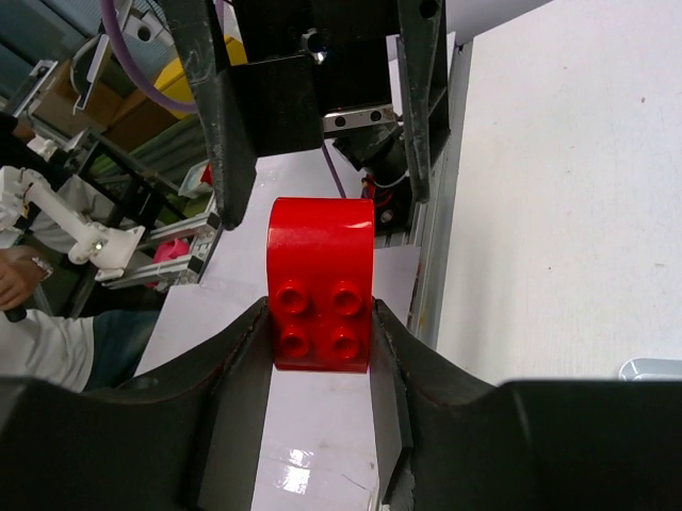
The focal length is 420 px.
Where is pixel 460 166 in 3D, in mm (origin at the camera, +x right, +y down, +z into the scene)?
(160, -127, 556)

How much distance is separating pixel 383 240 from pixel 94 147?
249.9cm

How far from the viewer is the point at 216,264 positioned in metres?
0.84

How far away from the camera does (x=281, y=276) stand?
12.7 cm

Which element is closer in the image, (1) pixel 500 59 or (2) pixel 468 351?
(2) pixel 468 351

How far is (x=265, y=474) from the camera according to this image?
0.51m

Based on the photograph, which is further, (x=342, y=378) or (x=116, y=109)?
(x=116, y=109)

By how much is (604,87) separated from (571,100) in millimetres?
35

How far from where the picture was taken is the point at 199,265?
0.87 m

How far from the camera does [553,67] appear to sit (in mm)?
539

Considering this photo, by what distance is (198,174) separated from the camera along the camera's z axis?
3.08 metres

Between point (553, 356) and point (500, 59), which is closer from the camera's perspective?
point (553, 356)

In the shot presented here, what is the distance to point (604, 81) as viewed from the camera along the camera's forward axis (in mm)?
480

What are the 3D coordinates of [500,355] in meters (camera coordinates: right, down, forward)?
(0.154, 0.091, 0.404)

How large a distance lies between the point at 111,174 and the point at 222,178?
104.36 inches

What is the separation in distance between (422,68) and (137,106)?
15.007 ft

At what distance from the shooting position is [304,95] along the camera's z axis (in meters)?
0.22

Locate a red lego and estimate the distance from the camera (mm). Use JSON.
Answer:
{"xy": [321, 282], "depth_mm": 127}
